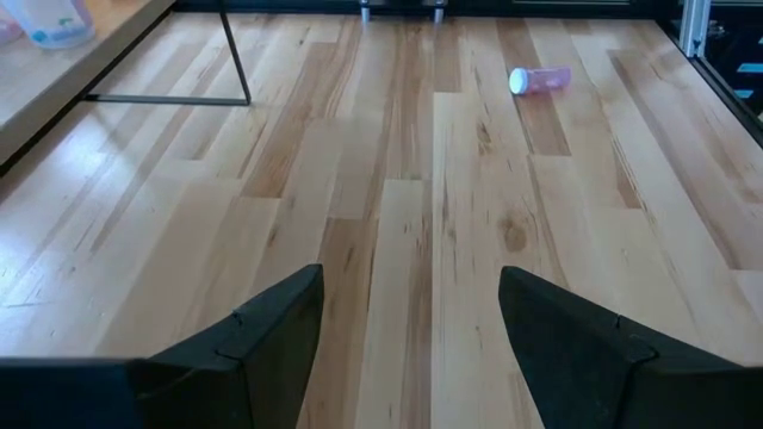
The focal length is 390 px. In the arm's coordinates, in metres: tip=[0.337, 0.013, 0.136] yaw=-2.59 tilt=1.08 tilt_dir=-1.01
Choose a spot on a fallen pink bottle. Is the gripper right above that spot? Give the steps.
Fallen pink bottle: at (540, 80)
Where the gripper would land: (409, 425)
Offset right in the picture ≈ 0.160 m
Offset up in the picture ≈ 0.337 m
Picture right, in the arm's axes = (cos(yaw), sin(yaw)) = (cos(-2.59), sin(-2.59)) = (-0.852, -0.524)
Picture up, in the arm's axes = (-sin(yaw), cos(yaw)) = (0.524, -0.852)
Move = offset right · picture right + offset up · picture up = 0.160 · (-0.852, -0.524) + 0.337 · (0.524, -0.852) = (0.040, -0.371) m
Target = tip + move = (0.337, 0.013) + (0.040, -0.371) = (0.377, -0.358) m
Length of the move = √(0.040² + (-0.371)²) = 0.373 m
Lined up (within 0.02 m)? 0.373 ≥ 0.02, so no
